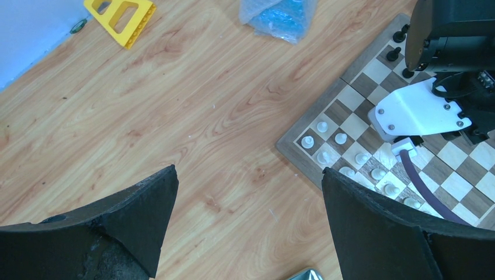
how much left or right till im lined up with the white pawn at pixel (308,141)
8.3 cm to the right.
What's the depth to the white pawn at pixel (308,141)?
Approx. 36.7 cm.
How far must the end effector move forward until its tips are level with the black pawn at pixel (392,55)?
Approx. 25.3 cm.
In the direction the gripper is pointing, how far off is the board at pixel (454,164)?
Approx. 11.3 cm.
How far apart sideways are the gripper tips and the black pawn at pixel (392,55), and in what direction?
20.8 cm to the right.
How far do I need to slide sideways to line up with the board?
27.9 cm to the right.
